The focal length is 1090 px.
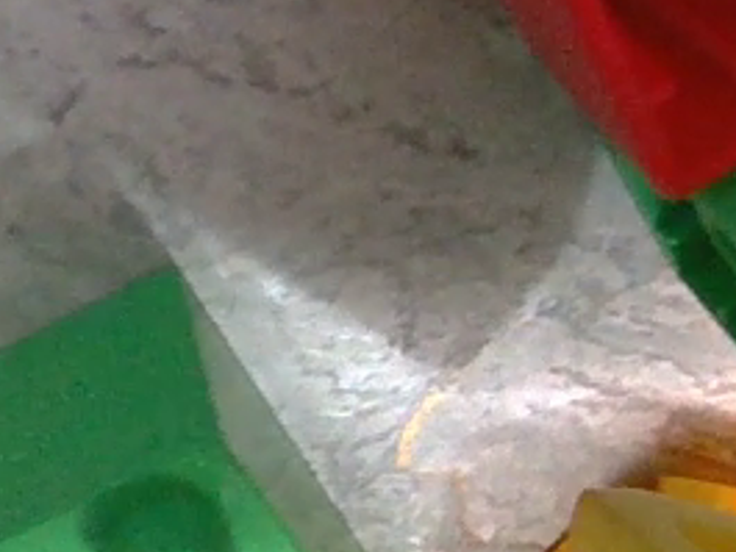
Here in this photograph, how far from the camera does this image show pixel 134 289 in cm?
8.7

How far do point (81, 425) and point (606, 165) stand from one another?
4.8cm

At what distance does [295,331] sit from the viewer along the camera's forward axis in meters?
0.097

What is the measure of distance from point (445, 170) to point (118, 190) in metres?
0.027

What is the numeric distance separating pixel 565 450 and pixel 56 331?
56 millimetres

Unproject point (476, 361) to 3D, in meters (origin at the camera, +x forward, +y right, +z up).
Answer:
(0.106, 0.010, -0.008)

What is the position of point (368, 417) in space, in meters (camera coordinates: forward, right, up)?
(0.107, 0.000, -0.013)

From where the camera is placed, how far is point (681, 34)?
0.068 m

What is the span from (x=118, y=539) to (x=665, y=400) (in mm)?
63

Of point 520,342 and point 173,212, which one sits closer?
point 173,212

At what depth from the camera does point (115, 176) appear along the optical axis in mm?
81

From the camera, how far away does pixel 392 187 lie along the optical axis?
0.295 feet

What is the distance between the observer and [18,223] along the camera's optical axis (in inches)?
3.19

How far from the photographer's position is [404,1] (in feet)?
0.260

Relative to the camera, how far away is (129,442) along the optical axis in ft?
0.253

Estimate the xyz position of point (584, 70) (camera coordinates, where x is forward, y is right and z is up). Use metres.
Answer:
(0.064, 0.012, 0.012)

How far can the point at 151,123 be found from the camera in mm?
79

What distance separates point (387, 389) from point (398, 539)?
0.023 metres
